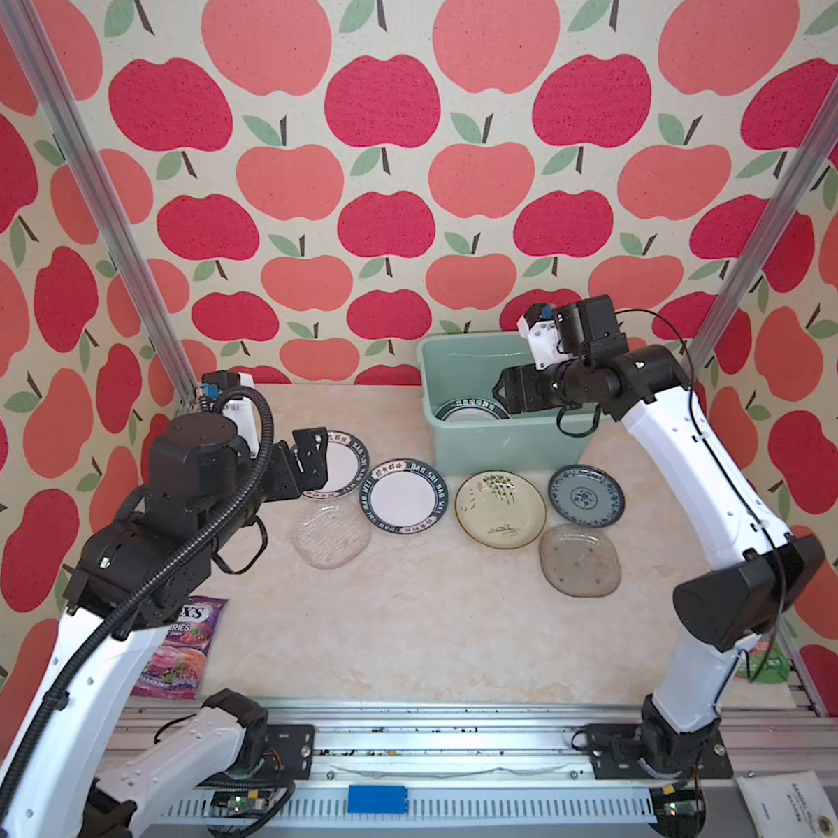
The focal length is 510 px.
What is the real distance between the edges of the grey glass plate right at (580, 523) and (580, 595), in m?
0.141
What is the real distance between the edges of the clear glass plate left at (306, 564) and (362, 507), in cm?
15.3
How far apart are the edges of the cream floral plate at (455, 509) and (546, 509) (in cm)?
17.8
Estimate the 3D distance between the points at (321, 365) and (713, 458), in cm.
90.7
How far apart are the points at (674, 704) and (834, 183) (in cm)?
83.8
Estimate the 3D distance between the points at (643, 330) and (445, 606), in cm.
75.2
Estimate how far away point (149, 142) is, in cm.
85.2
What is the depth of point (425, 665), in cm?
84.3
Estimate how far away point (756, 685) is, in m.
0.815
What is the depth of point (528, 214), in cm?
96.3
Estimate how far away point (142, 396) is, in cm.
107.2
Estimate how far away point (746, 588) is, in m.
0.447
